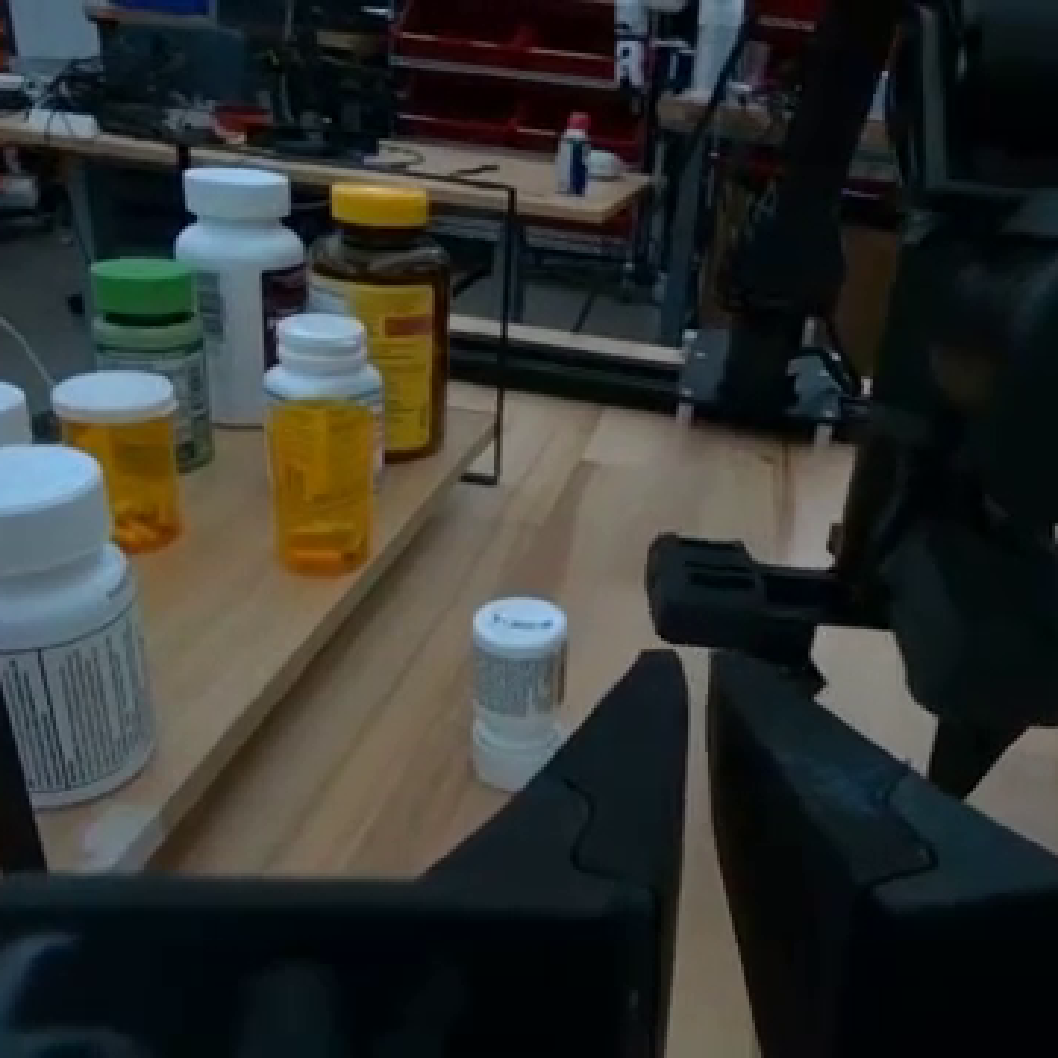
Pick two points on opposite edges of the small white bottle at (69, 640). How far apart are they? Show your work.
True span ≈ 10.1 cm
Edges: (22, 448), (106, 791)
Span in the image = √((106 − 22)² + (791 − 448)²) = 353 px
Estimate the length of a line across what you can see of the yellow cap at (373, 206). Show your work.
True span ≈ 4.5 cm
Edges: (332, 204), (426, 210)
Span in the image = √((426 − 332)² + (210 − 204)²) = 94 px
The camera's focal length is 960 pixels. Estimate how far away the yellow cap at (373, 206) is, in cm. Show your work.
Distance from the camera = focal length × true span ÷ span in the image = 960 × 4.5 ÷ 94 = 46.0 cm
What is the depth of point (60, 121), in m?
2.286
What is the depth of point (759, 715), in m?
0.087
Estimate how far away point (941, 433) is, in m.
0.277
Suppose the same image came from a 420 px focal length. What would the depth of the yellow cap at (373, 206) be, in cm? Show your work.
Distance from the camera = focal length × true span ÷ span in the image = 420 × 4.5 ÷ 94 = 20.1 cm
